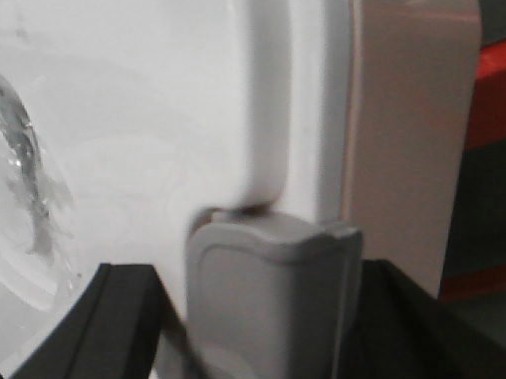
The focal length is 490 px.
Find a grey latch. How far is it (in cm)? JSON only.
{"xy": [274, 277], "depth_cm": 7.8}
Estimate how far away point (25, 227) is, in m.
0.173
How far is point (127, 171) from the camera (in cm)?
11.1
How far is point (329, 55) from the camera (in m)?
0.077
